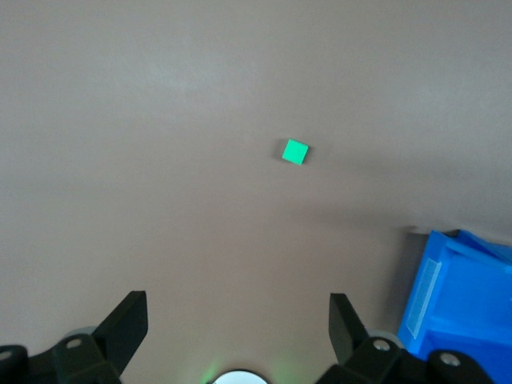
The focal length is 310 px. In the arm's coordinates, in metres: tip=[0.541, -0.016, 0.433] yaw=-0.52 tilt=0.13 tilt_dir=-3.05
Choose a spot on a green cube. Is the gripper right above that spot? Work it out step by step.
Green cube: at (296, 151)
Where the gripper would land: (278, 189)
Gap right in the picture ≈ 0.034 m
Gap up in the picture ≈ 0.073 m
Picture right, in the arm's axes = (cos(yaw), sin(yaw)) = (cos(-0.52), sin(-0.52)) = (0.868, -0.497)
Picture up, in the arm's axes = (-sin(yaw), cos(yaw)) = (0.497, 0.868)
Move = gap right · picture right + gap up · picture up = 0.034 · (0.868, -0.497) + 0.073 · (0.497, 0.868) = (0.066, 0.046) m
Goal = tip + move = (0.541, -0.016) + (0.066, 0.046) = (0.607, 0.030) m
Length of the move = √(0.066² + 0.046²) = 0.080 m
Lined up (within 0.02 m)? 0.080 ≥ 0.02, so no
